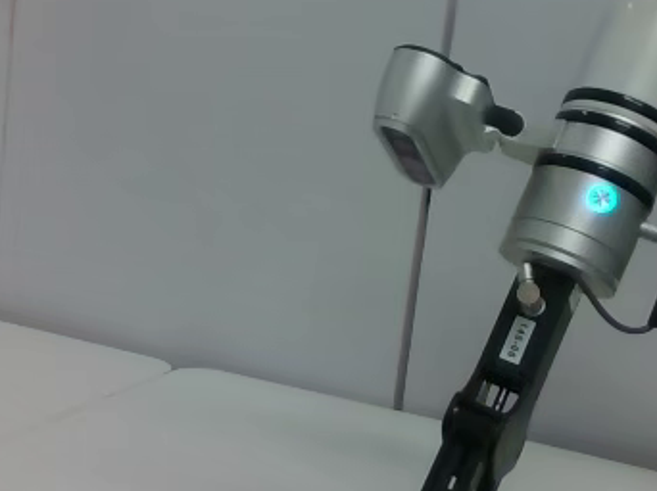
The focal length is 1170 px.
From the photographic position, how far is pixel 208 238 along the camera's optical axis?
0.92m

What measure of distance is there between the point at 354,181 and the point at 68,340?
280mm

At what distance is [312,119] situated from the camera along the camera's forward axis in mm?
879

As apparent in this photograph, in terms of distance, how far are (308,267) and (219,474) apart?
0.24 m

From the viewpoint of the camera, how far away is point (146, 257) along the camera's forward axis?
93.9 cm

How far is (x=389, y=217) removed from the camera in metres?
0.87

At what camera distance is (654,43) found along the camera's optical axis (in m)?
0.54

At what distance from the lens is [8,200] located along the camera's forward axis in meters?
0.98

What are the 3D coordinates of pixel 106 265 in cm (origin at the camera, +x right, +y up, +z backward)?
(-18.2, -1.7, -95.3)

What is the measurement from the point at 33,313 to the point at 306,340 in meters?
0.24

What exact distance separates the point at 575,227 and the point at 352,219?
373 millimetres

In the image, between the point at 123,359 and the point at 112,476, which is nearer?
the point at 112,476

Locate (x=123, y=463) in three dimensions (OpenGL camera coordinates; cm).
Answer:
(-12.0, -12.9, -68.9)

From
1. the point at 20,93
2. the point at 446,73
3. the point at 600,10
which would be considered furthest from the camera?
the point at 20,93

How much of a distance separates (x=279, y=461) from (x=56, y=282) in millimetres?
328

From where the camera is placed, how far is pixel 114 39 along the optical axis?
0.93 metres

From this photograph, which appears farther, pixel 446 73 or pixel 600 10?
pixel 600 10

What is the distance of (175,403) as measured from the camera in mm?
822

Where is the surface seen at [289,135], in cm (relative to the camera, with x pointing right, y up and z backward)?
(-3.0, 8.4, -88.6)

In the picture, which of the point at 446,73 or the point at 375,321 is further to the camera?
the point at 375,321

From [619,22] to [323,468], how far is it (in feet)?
1.07

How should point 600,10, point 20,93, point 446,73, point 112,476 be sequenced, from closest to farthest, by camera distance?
1. point 446,73
2. point 112,476
3. point 600,10
4. point 20,93

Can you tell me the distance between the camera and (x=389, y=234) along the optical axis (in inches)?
34.21
